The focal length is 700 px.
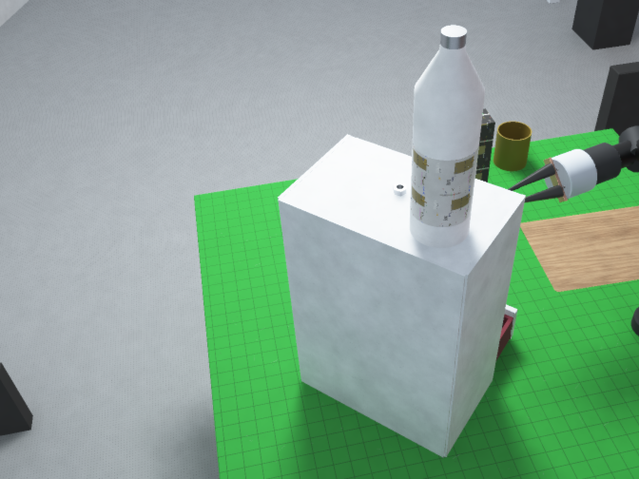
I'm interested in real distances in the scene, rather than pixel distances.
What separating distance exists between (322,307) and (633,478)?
2.064 ft

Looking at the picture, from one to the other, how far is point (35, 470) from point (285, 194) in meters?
1.500

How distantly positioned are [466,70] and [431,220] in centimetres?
22.3

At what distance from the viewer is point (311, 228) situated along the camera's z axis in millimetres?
1100

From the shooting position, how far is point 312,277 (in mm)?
1181

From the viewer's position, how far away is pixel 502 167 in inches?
74.53

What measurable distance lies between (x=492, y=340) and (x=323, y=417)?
0.359 metres

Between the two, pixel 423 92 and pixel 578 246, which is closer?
pixel 423 92

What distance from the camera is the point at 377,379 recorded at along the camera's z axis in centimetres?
125.5

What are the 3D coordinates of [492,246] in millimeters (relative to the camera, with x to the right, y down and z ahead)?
(250, 10, 1015)

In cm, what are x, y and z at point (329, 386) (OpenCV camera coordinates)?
(2.0, 28.6, 137.3)

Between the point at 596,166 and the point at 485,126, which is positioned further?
the point at 485,126

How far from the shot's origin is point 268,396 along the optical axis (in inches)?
55.33

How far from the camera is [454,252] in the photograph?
996 mm

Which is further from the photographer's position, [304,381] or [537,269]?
[537,269]

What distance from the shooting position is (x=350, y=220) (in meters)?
1.060

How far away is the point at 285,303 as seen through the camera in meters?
1.586
